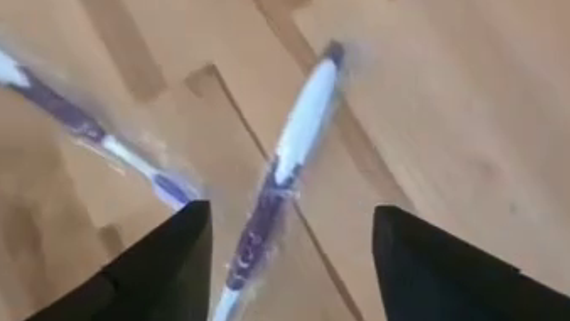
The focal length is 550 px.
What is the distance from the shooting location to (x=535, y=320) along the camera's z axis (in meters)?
0.066

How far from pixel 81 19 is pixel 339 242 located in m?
0.171

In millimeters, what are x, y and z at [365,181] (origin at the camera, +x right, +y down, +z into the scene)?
(35, 9, 246)

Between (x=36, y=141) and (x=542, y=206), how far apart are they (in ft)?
0.770

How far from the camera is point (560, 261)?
234 millimetres

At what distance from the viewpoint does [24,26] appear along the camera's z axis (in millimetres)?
275

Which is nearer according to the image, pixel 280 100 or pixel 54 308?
pixel 54 308

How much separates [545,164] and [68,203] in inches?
8.51

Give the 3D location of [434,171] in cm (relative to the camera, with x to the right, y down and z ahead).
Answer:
(6.5, 0.4, 24.4)

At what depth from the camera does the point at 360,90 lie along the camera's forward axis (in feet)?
0.831

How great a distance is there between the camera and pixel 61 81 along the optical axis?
0.877ft

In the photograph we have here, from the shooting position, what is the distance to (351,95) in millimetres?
253

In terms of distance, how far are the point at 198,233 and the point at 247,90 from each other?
6.83 inches

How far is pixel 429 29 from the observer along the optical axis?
0.838 ft

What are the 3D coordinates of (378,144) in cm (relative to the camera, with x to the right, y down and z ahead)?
(4.1, -0.7, 24.8)

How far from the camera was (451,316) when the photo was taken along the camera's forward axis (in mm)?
78

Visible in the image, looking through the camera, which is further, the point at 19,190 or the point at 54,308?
the point at 19,190

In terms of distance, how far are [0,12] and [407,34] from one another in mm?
211

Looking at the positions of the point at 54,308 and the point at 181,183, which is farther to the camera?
the point at 181,183

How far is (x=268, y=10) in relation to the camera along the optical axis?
0.264m

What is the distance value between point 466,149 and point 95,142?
0.564 feet
